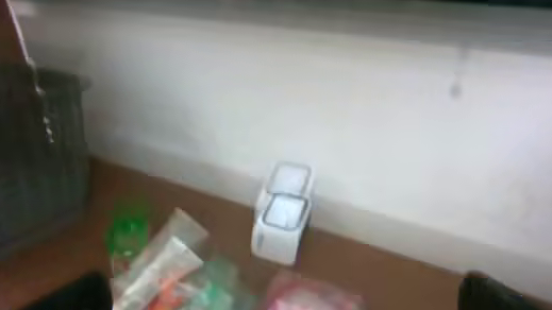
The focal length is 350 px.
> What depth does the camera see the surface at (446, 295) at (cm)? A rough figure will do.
Around 54 cm.
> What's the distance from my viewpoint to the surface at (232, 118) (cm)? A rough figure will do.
Around 76 cm.
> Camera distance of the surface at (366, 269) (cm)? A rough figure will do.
Around 58 cm.
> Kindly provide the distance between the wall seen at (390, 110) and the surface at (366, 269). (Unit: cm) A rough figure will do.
Around 28 cm.
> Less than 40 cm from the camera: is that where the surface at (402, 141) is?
Nope.
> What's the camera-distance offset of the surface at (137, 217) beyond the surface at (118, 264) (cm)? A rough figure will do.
Around 11 cm.
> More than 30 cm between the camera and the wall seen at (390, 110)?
Yep.
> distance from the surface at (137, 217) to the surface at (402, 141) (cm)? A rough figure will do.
Around 53 cm.
